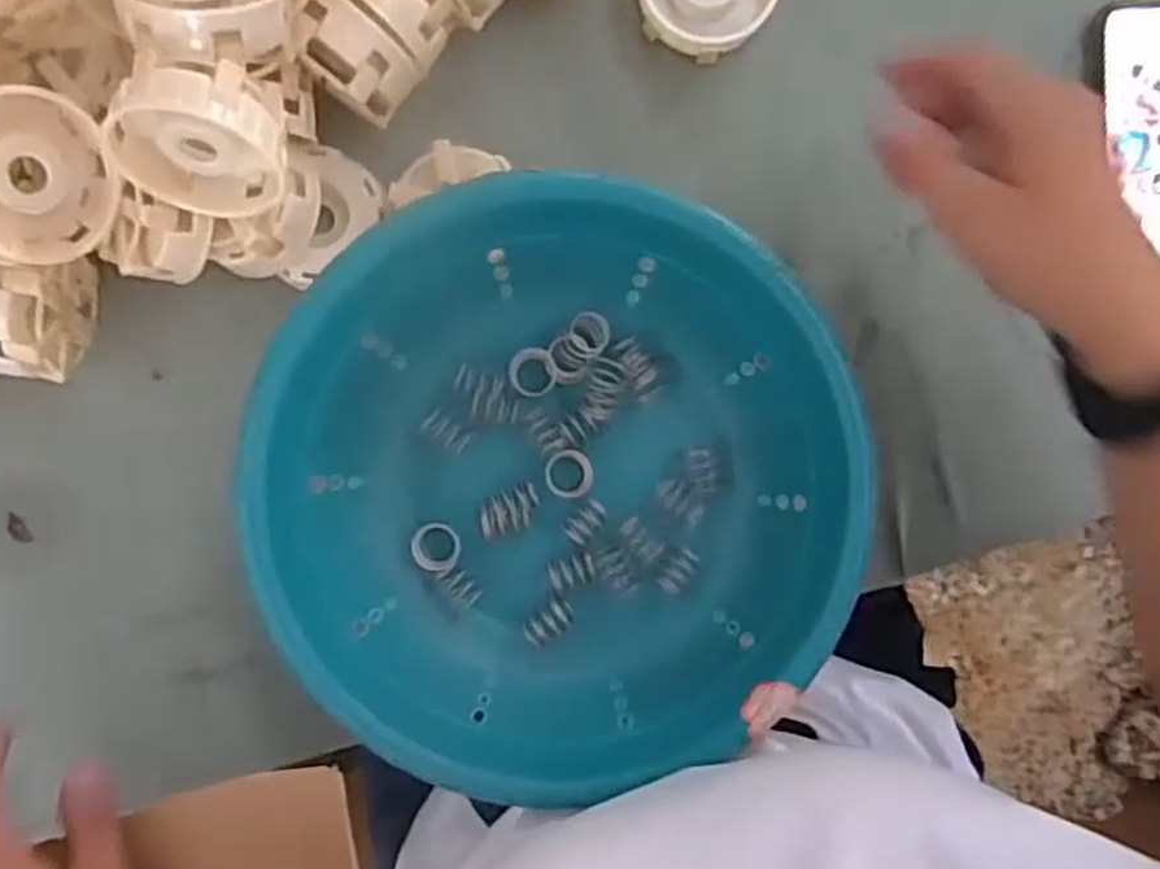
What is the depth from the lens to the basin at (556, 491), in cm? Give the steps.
Edge pixels: (236, 491), (876, 491)
Physical size across the view: about 30.1 cm
Size in pixels = 876 - 236 = 640 px
Focal length: about 920 px
Depth = focal length * physical size / size in pixels = 920 * 30.1 / 640 = 43.3 cm
